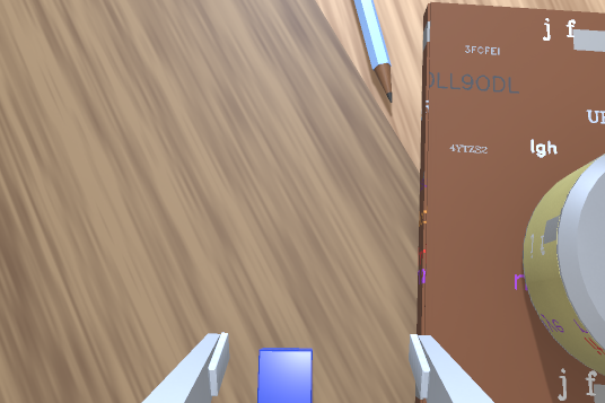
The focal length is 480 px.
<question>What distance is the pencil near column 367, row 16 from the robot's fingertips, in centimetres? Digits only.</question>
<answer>15.1</answer>
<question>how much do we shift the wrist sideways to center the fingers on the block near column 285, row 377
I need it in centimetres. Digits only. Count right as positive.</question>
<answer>-1.2</answer>
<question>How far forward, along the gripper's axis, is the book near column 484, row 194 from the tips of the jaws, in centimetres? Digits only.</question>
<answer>6.5</answer>
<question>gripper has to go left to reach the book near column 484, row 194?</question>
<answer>Nope</answer>
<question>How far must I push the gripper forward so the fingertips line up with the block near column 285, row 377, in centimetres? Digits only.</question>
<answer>2.1</answer>
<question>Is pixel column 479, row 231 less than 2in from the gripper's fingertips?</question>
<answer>Nope</answer>
